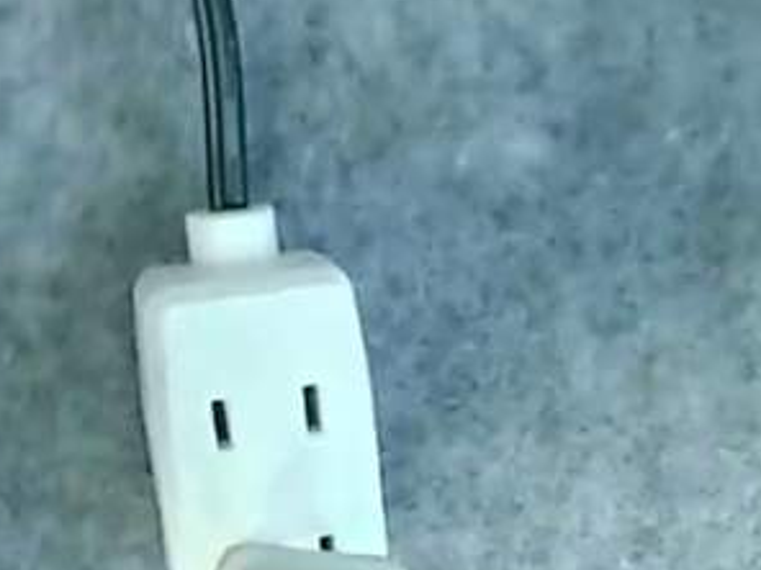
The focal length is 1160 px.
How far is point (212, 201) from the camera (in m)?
0.15
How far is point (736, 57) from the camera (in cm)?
17.0
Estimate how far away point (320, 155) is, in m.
0.16
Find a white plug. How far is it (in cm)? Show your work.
Pixel: (253, 376)
Endpoints: (228, 211), (279, 543)
Size in pixels = √((279 - 228)² + (543 - 211)²) = 336 px
Real size ≈ 4.4 cm
Distance from the camera = focal length × real size / size in pixels = 1160 × 4.4 / 336 = 15.2 cm
